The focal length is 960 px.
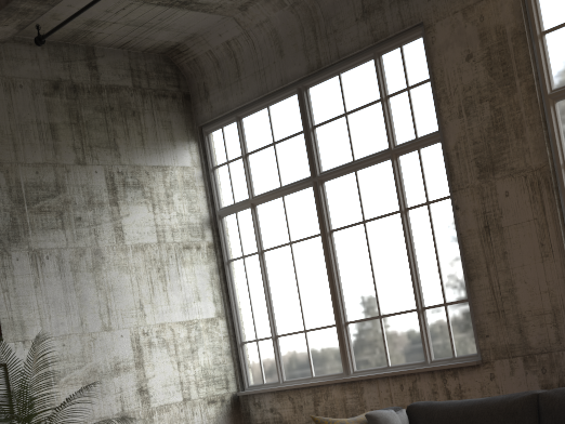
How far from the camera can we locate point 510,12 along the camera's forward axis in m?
8.76

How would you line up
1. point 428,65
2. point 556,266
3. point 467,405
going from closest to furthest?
point 467,405
point 556,266
point 428,65

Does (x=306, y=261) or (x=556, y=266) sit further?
(x=306, y=261)

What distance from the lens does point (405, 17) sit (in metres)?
9.72

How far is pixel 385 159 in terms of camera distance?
32.9ft

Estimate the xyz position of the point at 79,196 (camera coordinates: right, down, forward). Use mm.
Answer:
(-2266, -163, 11106)

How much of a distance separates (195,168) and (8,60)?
8.33 ft

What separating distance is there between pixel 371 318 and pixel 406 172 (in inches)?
64.2

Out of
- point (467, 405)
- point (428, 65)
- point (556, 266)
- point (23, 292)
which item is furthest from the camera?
point (23, 292)

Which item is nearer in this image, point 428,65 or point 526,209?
point 526,209

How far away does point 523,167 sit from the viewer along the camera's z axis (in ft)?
28.4

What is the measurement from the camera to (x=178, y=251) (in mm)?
11798

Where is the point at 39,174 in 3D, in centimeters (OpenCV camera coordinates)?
(-264, -39, 1086)

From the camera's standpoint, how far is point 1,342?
1014 centimetres

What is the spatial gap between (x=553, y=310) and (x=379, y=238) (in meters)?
2.29

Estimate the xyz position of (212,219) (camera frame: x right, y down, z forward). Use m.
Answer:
(-0.87, 0.10, 12.20)

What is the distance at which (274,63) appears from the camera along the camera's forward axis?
1123 cm

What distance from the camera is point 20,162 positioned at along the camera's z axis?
10.7 metres

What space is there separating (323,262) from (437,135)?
2.16 m

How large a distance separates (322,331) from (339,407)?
0.89 metres

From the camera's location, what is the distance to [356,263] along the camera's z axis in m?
10.4

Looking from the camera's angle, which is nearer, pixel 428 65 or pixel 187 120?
pixel 428 65

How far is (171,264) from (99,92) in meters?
2.17
